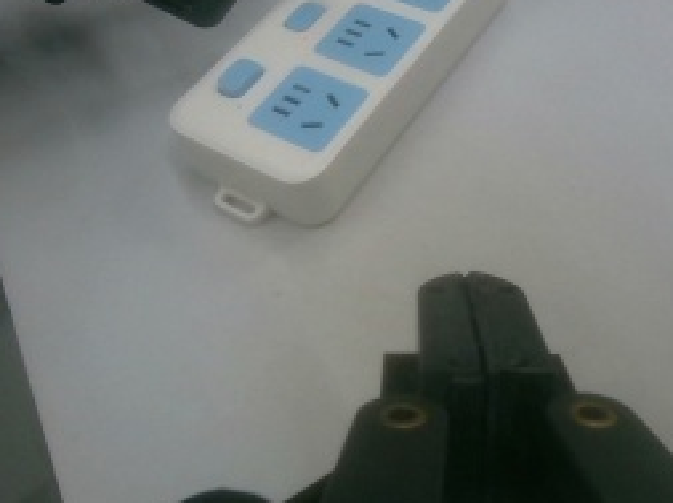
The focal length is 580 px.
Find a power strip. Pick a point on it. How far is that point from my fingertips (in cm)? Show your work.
Where the fingertips would meet: pixel (459, 315), depth ≈ 11.2 cm
Power strip: pixel (291, 118), depth ≈ 21.0 cm
Forward = object depth - fingertip depth = 21.0 - 11.2 = 9.8 cm
Right of the fingertips ≈ -5.3 cm
Down from the fingertips ≈ -6.6 cm
Total distance = √(forward² + right² + down²) = √(9.8² + (-5.3)² + (-6.6)²) = 12.9 cm
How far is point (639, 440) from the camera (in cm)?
6.5
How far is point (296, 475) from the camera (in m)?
0.179
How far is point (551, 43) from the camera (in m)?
0.263
